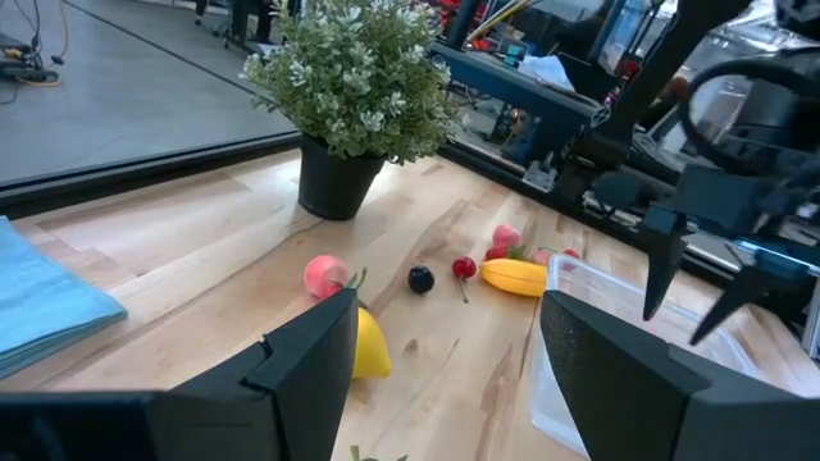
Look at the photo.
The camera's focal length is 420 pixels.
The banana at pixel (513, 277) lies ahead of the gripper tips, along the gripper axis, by 0.297 meters.
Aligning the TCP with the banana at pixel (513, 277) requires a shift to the right.
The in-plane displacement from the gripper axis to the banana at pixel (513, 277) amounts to 0.093 meters to the right and 0.135 meters down.
